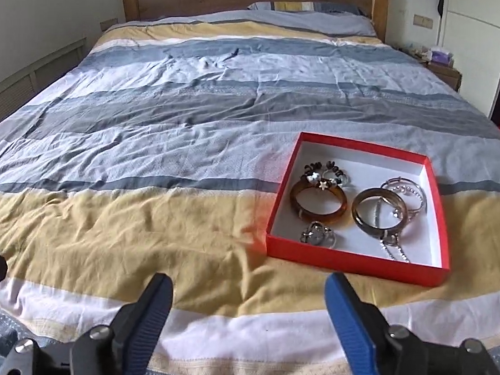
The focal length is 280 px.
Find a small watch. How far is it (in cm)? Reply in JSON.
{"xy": [317, 237], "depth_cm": 31.3}
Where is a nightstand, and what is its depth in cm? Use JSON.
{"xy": [442, 67], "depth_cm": 134.1}
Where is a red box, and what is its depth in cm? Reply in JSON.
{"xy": [353, 258], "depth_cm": 25.9}
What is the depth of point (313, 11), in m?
1.350
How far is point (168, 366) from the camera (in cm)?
20.2
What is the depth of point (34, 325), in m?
0.217
